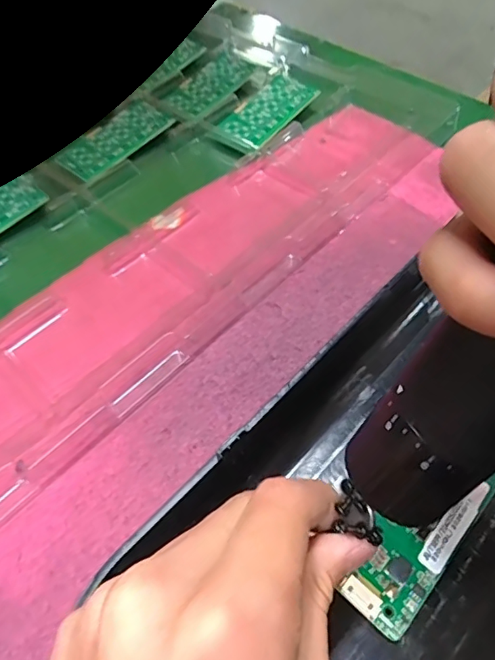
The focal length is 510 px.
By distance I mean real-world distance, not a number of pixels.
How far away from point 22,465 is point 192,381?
0.310ft

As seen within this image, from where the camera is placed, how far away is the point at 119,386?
0.28 m

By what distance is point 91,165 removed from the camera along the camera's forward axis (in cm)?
39.9

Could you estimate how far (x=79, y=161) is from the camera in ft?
1.32

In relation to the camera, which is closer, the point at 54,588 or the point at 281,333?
the point at 54,588

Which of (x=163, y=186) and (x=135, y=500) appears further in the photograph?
(x=163, y=186)

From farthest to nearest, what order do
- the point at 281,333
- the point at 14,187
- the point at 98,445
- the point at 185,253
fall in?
the point at 14,187 → the point at 185,253 → the point at 281,333 → the point at 98,445

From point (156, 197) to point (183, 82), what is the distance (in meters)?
0.14

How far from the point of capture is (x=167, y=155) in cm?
41.3

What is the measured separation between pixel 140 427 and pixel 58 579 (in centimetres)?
7.7

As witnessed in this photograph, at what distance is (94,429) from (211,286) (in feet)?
0.37

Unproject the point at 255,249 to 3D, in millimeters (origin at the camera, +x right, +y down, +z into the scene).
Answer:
(5, -54, 339)

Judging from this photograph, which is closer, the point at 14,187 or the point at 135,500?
the point at 135,500

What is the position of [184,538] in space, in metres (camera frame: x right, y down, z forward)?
(-0.017, 0.055, 0.133)

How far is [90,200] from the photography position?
1.184 ft

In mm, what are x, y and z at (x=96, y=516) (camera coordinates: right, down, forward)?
(-71, 88, 238)

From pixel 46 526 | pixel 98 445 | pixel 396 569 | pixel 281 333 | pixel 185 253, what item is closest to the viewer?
pixel 396 569

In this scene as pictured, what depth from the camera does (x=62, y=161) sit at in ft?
1.32

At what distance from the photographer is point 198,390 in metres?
0.28

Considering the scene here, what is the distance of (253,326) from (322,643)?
186mm

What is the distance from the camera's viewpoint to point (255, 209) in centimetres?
36.4

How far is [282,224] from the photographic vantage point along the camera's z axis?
35.4 centimetres

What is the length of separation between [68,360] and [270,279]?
13.1 cm
